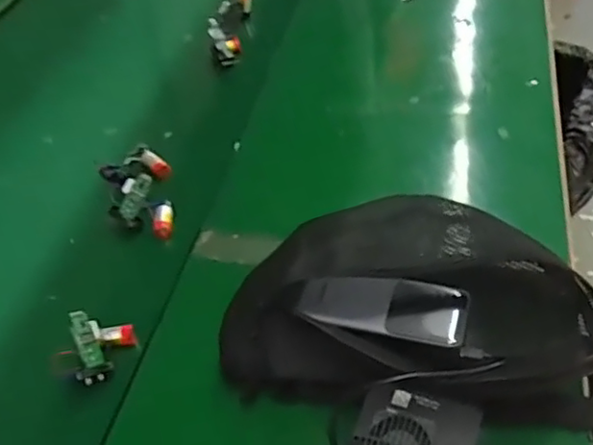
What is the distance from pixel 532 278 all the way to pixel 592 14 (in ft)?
7.039

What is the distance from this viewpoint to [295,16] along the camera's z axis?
1.172 m

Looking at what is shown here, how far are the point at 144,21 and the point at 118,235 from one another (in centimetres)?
68.4

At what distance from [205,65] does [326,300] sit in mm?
470

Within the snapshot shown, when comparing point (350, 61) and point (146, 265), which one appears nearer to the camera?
point (146, 265)

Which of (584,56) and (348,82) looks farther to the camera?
(348,82)

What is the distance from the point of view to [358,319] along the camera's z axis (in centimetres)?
45.0

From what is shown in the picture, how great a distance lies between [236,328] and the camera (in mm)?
462

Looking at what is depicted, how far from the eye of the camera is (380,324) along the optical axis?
0.446 metres

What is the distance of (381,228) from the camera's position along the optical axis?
485 millimetres

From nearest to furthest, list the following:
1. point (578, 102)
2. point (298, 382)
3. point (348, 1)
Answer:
point (298, 382) < point (578, 102) < point (348, 1)

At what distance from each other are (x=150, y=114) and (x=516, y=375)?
518 mm

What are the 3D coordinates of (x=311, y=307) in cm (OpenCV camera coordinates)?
(1.2, 6.1, 45.2)

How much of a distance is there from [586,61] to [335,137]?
1.593 ft

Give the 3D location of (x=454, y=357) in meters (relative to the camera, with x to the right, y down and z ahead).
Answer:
(0.116, 0.099, 0.449)

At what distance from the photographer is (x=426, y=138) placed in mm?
1264

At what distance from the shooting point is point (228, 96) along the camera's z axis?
2.563 feet

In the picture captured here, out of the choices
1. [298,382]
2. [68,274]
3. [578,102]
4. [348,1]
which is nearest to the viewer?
[298,382]

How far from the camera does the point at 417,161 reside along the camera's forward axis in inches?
49.91

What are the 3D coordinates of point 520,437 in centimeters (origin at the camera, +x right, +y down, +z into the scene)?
(15.7, 15.2, 42.1)

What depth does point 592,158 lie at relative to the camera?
939 millimetres

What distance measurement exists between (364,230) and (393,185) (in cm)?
80.0

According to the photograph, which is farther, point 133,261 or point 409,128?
point 409,128
